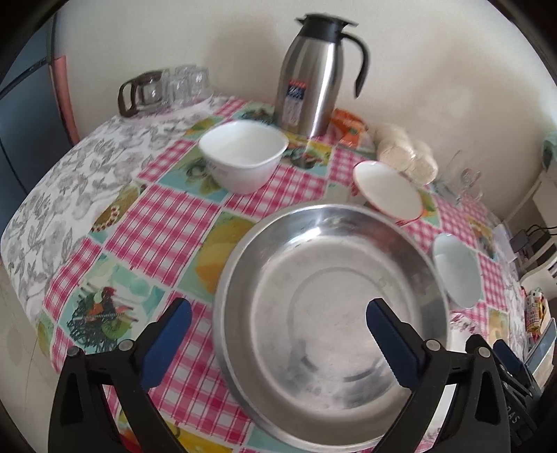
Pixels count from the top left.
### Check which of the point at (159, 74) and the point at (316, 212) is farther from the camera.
The point at (159, 74).

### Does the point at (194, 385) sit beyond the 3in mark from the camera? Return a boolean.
True

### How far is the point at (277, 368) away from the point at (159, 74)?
25.0in.

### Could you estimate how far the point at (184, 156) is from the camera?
12.8in.

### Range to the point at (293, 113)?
14.7in.

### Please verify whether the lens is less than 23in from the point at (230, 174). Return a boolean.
True

